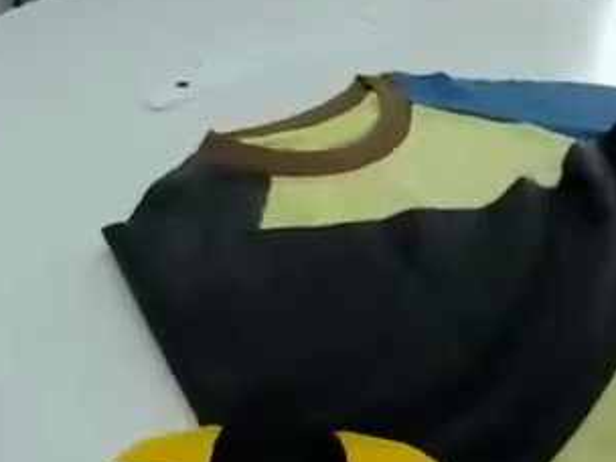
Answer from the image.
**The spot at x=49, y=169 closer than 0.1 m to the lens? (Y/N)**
N

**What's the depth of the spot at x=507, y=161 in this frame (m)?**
0.234 m, roughly.

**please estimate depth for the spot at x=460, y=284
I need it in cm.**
The camera is 16.1 cm from the spot at x=460, y=284.

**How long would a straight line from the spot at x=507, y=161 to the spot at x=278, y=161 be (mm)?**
Just about 135 mm.

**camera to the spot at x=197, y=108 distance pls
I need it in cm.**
Looks like 26.7 cm.

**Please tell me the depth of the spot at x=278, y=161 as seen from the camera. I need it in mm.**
I'd say 218 mm.

